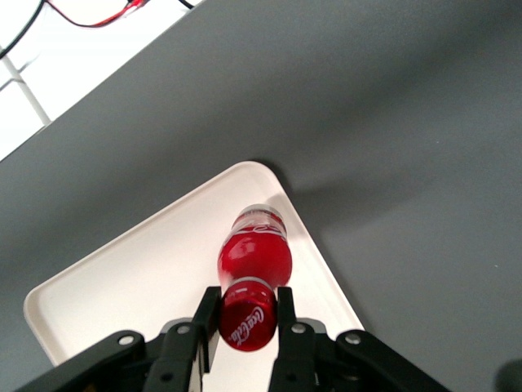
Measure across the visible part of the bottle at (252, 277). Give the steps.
True size: about 4.1 cm
Edge pixels: (219, 277), (289, 277)
Size in pixels = 289 - 219 = 70 px
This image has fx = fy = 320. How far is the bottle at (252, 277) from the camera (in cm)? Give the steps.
Depth = focal length * true size / size in pixels = 320 * 4.1 / 70 = 18.7 cm
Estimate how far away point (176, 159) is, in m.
0.35
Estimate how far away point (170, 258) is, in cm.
35.9
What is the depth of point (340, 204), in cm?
33.0
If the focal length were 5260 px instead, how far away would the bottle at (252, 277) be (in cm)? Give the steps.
Depth = focal length * true size / size in pixels = 5260 * 4.1 / 70 = 308.1 cm
